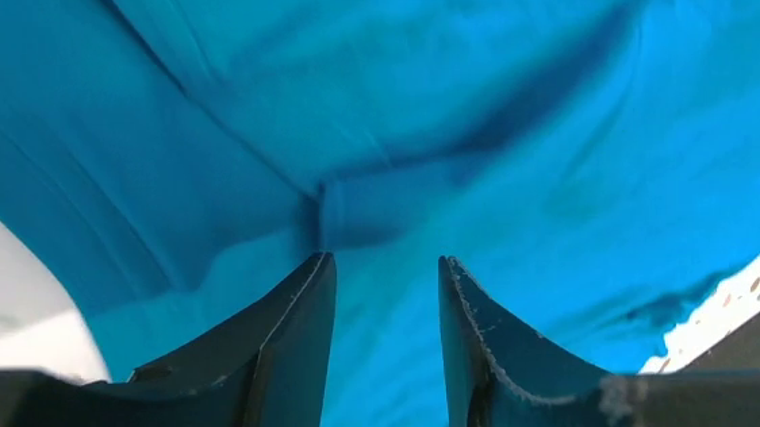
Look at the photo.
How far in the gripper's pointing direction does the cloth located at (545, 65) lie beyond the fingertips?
7.3 centimeters
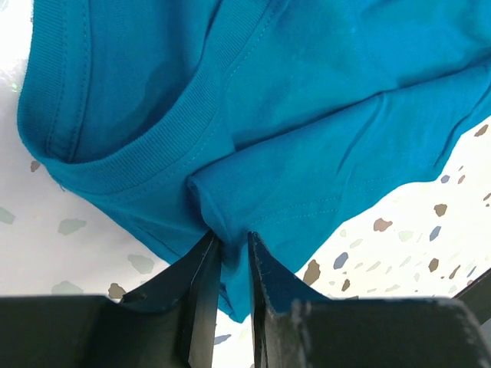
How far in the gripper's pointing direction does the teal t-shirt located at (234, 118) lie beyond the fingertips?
3.7 centimeters
